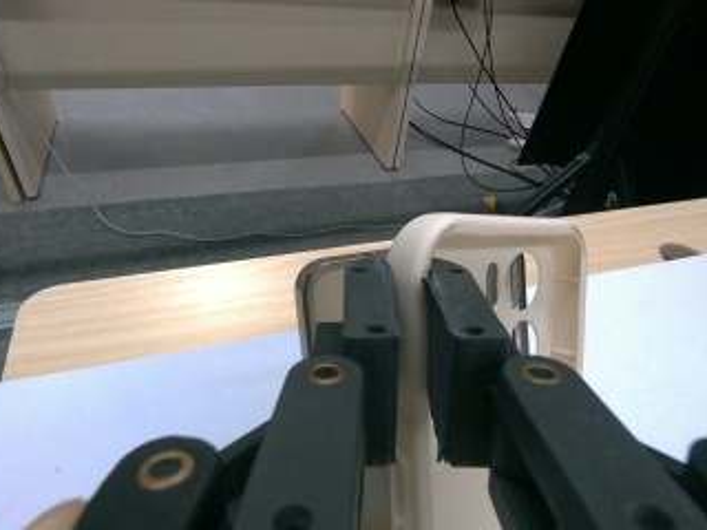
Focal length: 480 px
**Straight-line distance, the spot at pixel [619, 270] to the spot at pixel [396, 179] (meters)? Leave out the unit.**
1.432

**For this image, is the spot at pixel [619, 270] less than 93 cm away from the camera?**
Yes

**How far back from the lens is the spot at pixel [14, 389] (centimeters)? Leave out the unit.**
25.6

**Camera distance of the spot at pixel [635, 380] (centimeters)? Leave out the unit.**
29.9

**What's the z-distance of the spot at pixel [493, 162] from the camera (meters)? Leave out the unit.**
1.943

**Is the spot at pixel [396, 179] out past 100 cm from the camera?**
Yes

